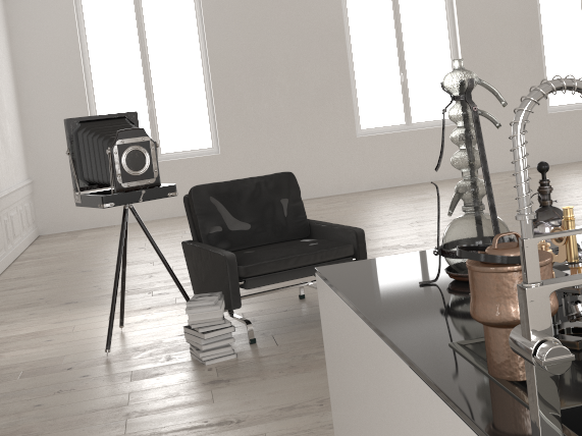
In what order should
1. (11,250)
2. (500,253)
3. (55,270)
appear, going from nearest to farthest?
(500,253) < (55,270) < (11,250)

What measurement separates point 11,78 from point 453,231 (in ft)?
35.4

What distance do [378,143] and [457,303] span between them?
1130cm

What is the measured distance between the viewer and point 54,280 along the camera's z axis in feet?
29.7

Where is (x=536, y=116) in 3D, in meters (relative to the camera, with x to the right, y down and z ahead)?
(3.87, -1.59, 13.89)

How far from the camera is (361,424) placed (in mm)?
2675

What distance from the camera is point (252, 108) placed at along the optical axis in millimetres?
13250

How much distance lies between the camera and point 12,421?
486 cm

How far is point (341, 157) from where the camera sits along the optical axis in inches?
532

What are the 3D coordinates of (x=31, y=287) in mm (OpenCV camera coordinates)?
(-2434, 647, 8819)

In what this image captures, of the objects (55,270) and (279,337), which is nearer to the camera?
(279,337)

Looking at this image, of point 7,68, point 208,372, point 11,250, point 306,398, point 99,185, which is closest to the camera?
point 306,398

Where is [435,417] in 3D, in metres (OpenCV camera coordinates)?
(0.29, 0.40, 1.81)

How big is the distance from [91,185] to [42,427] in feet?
6.44

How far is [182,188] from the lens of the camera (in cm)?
1324

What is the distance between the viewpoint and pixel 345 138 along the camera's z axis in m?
13.5

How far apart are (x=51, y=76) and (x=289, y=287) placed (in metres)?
7.79

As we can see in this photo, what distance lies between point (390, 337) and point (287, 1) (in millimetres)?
11525

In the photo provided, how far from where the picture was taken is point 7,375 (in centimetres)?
577

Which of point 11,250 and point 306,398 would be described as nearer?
point 306,398

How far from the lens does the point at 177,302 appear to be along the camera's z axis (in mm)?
7272

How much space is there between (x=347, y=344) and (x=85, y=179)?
12.4 feet

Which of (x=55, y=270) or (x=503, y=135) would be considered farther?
(x=503, y=135)
